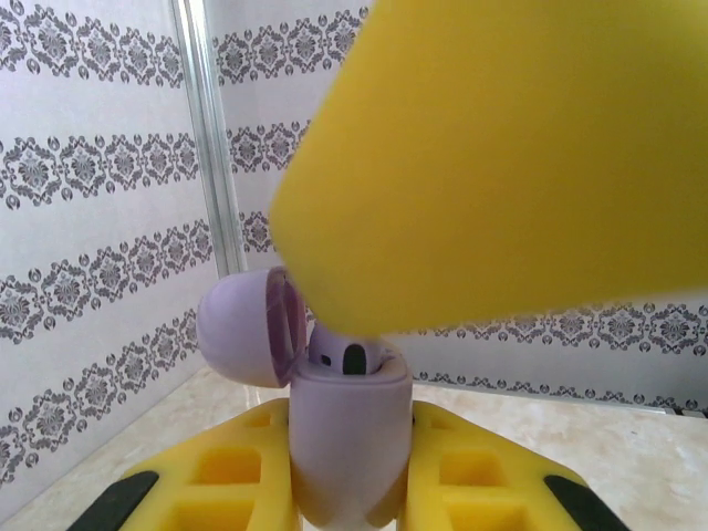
How far is the open lilac plastic charging case near (349, 404) from where the picture was taken? A rough figure will do. Tell me briefly. Approximately 7 cm.
How far is the surface at (683, 319) from where the picture was taken? A rough figure will do. Tell me briefly. Approximately 54 cm.
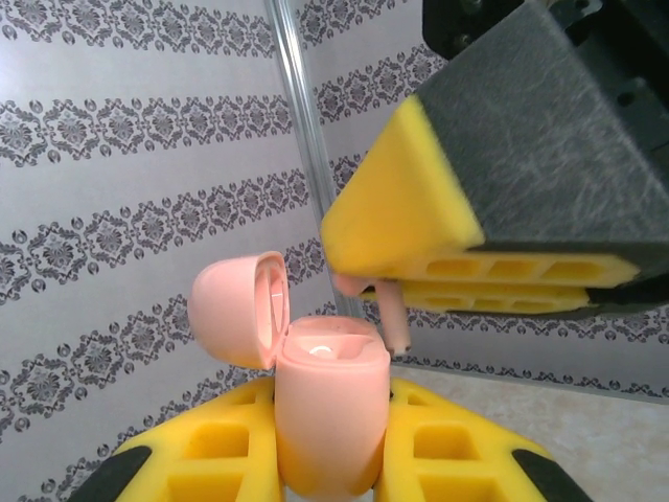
How far is the surface at (386, 477) from where the picture was taken? A rough figure will do. Tell me briefly. Approximately 6 cm.
How far is the small pale pink stemmed earbud near (395, 319) from where the picture was taken? A rough figure will do. Tell me briefly. Approximately 10 cm.
